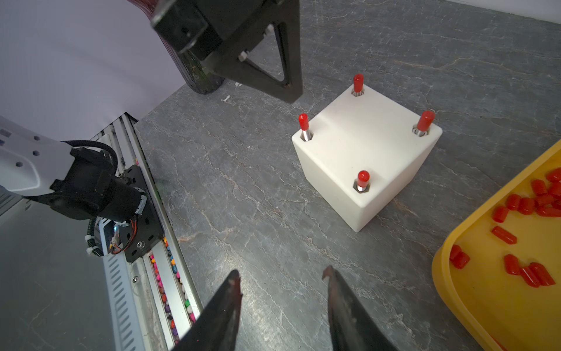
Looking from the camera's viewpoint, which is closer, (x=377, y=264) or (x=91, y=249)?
(x=377, y=264)

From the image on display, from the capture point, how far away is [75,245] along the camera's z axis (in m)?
0.39

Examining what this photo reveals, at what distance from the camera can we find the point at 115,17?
43.2 cm

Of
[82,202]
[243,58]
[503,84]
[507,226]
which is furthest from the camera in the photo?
[503,84]

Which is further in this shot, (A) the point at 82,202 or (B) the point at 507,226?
(A) the point at 82,202

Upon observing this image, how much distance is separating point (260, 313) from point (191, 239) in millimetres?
159

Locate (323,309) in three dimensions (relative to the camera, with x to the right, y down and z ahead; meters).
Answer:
(0.050, 0.159, 0.241)

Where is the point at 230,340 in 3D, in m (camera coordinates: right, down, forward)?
(-0.022, 0.067, 0.083)

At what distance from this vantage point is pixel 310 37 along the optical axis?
0.49m

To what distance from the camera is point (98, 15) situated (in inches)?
16.47

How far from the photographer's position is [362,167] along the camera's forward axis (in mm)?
191

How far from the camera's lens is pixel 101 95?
0.51 m

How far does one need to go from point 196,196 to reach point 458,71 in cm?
50.6

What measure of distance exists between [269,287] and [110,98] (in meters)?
0.60

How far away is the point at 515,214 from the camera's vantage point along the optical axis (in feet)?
0.76

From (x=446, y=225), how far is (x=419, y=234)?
0.03 metres

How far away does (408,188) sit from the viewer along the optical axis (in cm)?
27.6

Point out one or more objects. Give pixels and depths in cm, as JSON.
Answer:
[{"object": "yellow tray", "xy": [449, 243], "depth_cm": 18.4}, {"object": "high-sitting sleeve", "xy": [303, 121], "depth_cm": 20.2}]
